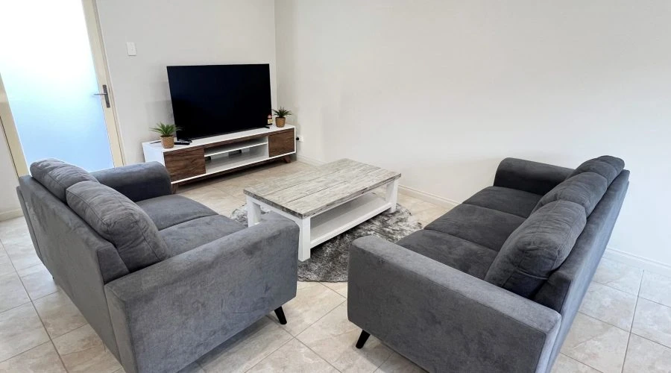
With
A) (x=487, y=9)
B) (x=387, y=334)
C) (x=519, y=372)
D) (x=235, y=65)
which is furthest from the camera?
(x=235, y=65)

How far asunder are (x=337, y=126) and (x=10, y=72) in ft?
10.1

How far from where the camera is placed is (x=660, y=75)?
89.4 inches

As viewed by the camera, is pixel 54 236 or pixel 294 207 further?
pixel 294 207

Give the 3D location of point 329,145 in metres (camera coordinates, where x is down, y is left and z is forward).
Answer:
(-0.51, 0.07, 4.47)

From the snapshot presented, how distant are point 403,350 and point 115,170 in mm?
2111

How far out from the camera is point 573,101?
2.63 metres

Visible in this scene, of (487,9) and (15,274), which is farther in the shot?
(487,9)

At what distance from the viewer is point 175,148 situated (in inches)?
141

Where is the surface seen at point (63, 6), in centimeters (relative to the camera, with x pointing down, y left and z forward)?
(-159, 241, 313)

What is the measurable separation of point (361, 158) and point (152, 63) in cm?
245

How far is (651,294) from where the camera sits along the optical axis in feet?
7.58

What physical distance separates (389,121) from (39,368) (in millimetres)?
3273

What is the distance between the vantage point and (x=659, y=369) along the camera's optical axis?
1752 millimetres

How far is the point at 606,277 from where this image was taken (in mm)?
2479

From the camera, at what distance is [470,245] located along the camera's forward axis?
194cm

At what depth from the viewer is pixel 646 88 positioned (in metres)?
2.33

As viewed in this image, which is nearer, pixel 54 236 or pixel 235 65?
pixel 54 236

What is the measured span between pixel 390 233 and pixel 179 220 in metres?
1.62

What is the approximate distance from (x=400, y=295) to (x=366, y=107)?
279 centimetres

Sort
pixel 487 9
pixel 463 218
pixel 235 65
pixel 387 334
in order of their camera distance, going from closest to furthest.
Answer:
pixel 387 334
pixel 463 218
pixel 487 9
pixel 235 65

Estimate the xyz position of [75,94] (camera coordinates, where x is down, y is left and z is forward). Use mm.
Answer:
(-869, 2453, 3336)

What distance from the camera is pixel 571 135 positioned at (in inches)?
106
